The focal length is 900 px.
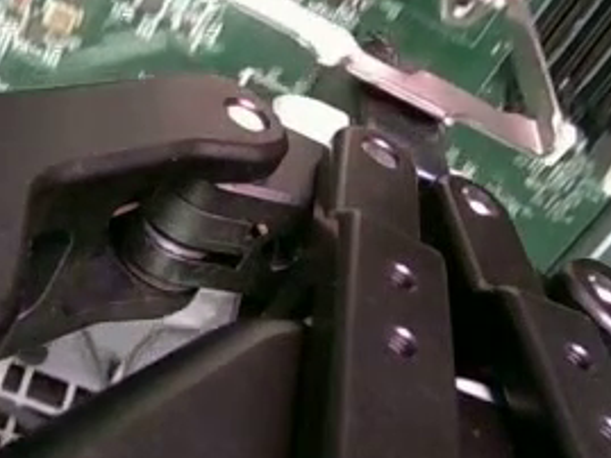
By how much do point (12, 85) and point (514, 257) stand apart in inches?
5.26

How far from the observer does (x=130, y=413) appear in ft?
0.242

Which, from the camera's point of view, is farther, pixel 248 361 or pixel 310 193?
pixel 310 193

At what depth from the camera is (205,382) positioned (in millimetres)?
81

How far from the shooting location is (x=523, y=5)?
0.191m

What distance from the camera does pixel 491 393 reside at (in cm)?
10.2

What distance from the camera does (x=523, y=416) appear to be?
0.309 ft

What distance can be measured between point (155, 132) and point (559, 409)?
2.08 inches

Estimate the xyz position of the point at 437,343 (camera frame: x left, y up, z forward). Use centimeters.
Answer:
(-1.3, -1.1, 9.0)

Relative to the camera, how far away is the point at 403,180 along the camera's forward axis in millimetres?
126

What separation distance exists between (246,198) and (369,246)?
2.2 cm

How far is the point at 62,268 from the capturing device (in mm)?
105

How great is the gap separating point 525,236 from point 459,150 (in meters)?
0.033

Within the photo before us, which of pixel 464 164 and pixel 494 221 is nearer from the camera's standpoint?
pixel 494 221

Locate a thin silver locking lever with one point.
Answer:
(491, 112)

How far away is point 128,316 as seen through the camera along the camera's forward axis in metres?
0.112

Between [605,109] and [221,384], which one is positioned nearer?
[221,384]

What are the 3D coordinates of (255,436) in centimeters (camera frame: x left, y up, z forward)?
(0.4, -1.7, 7.8)
